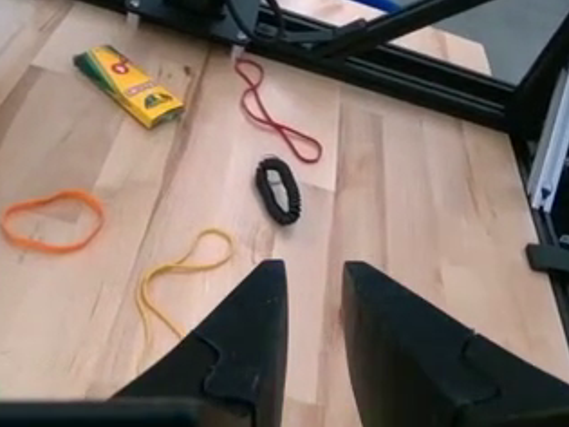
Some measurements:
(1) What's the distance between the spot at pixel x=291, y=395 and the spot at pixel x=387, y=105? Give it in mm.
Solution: Straight line: 340 mm.
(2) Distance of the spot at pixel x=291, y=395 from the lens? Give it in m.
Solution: 0.363 m, roughly.
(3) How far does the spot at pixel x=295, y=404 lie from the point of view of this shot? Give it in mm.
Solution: Looks like 359 mm.
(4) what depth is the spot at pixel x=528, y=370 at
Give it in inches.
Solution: The camera is 2.6 in from the spot at pixel x=528, y=370.
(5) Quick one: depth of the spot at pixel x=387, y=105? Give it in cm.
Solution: About 60.1 cm.
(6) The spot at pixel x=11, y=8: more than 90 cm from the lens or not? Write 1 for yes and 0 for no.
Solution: 0
